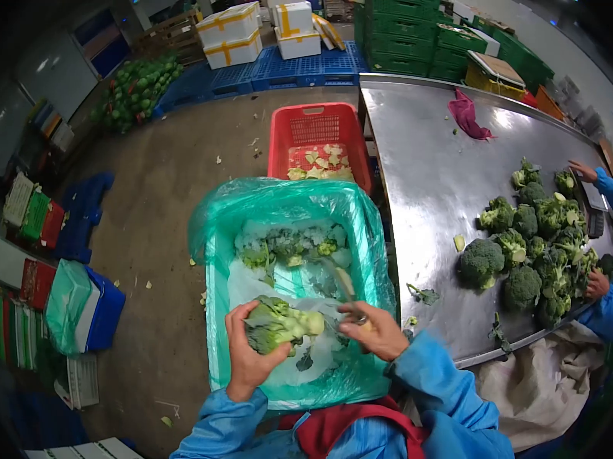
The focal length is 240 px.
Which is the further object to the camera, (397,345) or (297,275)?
(297,275)

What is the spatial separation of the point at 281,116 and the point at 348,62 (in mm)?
1444

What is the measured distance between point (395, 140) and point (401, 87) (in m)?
0.326

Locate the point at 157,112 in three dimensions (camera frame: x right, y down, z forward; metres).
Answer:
(-1.746, -1.373, 2.097)

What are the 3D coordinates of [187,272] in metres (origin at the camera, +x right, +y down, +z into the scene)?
(-0.765, 0.280, 1.355)

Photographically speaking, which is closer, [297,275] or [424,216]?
[424,216]

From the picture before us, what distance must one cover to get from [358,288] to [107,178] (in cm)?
278.6

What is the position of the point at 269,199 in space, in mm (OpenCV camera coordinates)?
(-93, -75, 587)

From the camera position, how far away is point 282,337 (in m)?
0.317

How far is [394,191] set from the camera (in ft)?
2.089

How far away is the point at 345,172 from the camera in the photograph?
3.984 feet

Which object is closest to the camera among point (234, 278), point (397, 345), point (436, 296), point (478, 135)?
point (397, 345)

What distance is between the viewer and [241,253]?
2.291 feet

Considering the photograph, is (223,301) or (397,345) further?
(223,301)

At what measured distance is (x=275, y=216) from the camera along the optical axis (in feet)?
2.011

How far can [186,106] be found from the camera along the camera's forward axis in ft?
6.670

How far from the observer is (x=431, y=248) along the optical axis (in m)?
0.570

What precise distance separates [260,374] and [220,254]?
1.230ft

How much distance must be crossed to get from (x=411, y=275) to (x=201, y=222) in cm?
56.9

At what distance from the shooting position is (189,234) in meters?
0.614

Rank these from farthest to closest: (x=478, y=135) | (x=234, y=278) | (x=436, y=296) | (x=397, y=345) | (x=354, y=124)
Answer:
(x=354, y=124) → (x=478, y=135) → (x=234, y=278) → (x=436, y=296) → (x=397, y=345)

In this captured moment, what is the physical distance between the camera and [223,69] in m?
2.061

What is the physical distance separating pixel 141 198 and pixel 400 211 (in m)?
1.935
